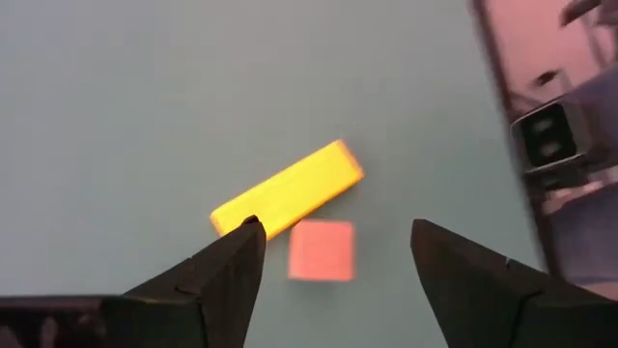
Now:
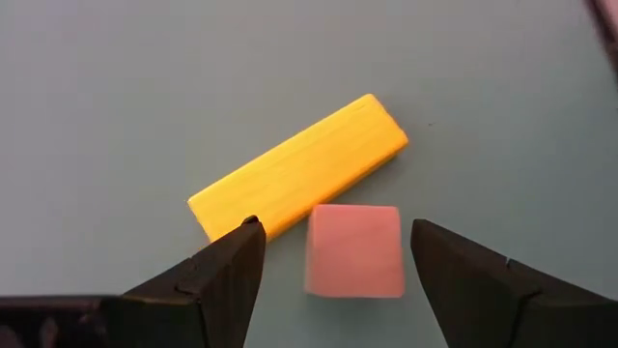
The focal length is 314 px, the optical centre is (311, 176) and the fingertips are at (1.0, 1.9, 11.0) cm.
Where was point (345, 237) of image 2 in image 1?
[319, 243]
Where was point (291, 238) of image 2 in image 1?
[279, 241]
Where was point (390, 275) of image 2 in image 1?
[346, 266]
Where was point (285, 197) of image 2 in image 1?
[279, 213]
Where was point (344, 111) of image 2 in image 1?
[321, 152]
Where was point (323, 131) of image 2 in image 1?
[307, 167]
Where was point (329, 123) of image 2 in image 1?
[311, 160]
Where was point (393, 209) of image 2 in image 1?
[350, 223]
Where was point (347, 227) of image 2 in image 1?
[320, 236]
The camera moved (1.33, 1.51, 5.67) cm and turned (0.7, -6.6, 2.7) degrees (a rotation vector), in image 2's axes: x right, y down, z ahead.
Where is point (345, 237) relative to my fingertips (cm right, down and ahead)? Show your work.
In image 1: (319, 243)
Lens distortion: small
Without the rotation = (319, 243) rotated by (-0.7, 6.6, -2.7) degrees = (359, 246)
Parallax in x = 359 - 345 = 14 px
Pixels from centre = 359 - 311 = 48 px
Depth = (focal length · move right - pixels from centre · move ahead) / parallax = (314 · 1.33 - 48 · 5.67) / 14 = (417.62 - 272.16) / 14 = 145.46 / 14 = 10.4 cm
Right of the camera = (x - centre x) · depth / focal length = (345 - 311) · 10.4 / 314 = 1.1 cm
Down from the camera = (y - centre y) · depth / focal length = (237 - 176) · 10.4 / 314 = 2.0 cm
From the fingertips = (right, down, depth) - fingertips = (1.1, 2.0, 10.4) - (1.0, 1.9, 11.0) = (0.1, 0.1, -0.6) cm
Between the fingers? yes
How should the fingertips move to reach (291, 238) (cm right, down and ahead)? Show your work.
In image 1: (279, 241)
Lens distortion: small
Without the rotation = (279, 241) rotated by (-0.7, 6.6, -2.7) degrees = (318, 245)
Parallax in x = 318 - 291 = 27 px
Pixels from centre = 318 - 311 = 7 px
Depth = (focal length · move right - pixels from centre · move ahead) / parallax = (314 · 1.33 - 7 · 5.67) / 27 = (417.62 - 39.69) / 27 = 377.93 / 27 = 14.0 cm
Right of the camera = (x - centre x) · depth / focal length = (291 - 311) · 14.0 / 314 = -0.9 cm
Down from the camera = (y - centre y) · depth / focal length = (238 - 176) · 14.0 / 314 = 2.8 cm
From the fingertips = (right, down, depth) - fingertips = (-0.9, 2.8, 14.0) - (1.0, 1.9, 11.0) = (-1.9, 0.9, 3.0) cm
Between the fingers? no
